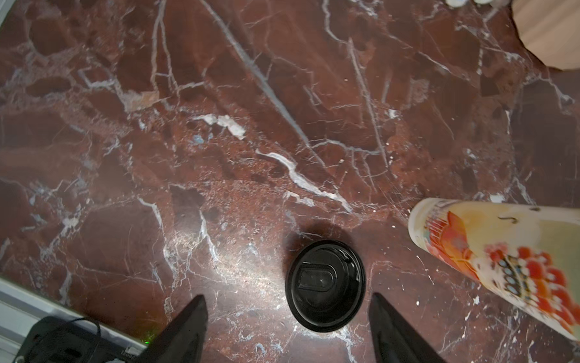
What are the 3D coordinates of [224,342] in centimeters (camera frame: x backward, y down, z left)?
(-24.1, 16.9, 7.3)

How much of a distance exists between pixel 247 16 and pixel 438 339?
1.391 feet

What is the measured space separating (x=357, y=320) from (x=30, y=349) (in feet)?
1.09

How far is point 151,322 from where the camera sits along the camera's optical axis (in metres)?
0.23

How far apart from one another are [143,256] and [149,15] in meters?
0.23

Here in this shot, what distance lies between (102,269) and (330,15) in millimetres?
349

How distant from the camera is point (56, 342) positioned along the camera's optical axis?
0.20 meters

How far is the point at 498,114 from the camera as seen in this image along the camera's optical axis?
27.6 centimetres

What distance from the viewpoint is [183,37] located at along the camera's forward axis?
0.717 ft

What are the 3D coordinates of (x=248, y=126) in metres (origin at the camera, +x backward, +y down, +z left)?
(-0.232, -0.055, 0.045)

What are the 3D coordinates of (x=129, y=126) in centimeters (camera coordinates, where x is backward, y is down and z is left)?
(-21.5, -5.2, 16.2)

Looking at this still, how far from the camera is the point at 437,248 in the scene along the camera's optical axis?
0.22 m

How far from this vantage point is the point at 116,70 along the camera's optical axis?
0.692 ft

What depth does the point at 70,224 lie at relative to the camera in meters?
0.21

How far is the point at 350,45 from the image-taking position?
0.800 feet

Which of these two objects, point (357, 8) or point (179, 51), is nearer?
point (179, 51)

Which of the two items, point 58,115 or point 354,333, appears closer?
point 58,115

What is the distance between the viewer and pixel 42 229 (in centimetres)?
20.8

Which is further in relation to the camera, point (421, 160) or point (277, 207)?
point (421, 160)

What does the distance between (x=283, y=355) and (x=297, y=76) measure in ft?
0.98

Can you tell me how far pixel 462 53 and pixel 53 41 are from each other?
0.43 meters
